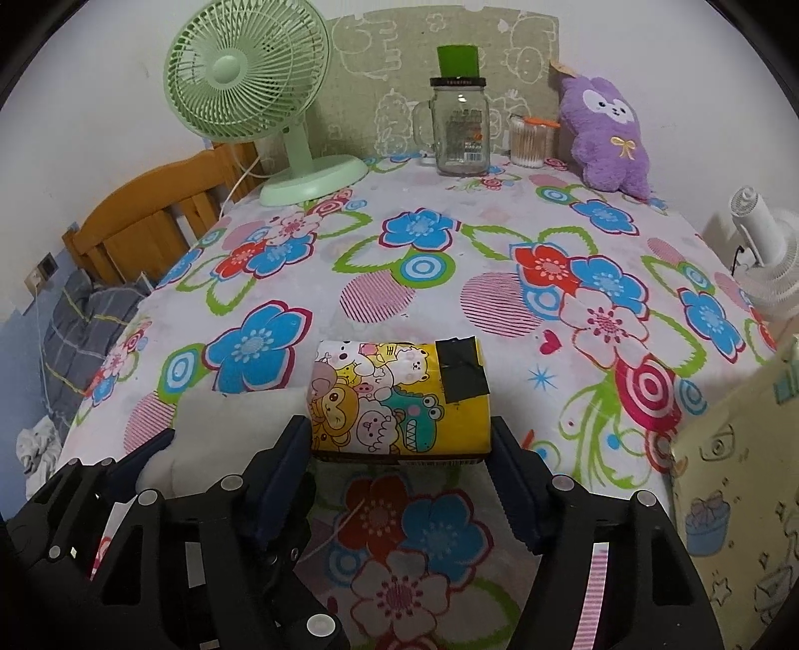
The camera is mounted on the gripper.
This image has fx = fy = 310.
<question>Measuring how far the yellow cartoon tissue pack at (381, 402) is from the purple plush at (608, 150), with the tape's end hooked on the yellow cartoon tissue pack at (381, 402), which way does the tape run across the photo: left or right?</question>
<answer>right</answer>
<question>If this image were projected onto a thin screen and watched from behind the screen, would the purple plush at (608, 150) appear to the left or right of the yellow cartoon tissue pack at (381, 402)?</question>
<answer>left</answer>
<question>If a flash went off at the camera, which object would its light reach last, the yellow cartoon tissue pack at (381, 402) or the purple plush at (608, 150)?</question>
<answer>the purple plush</answer>
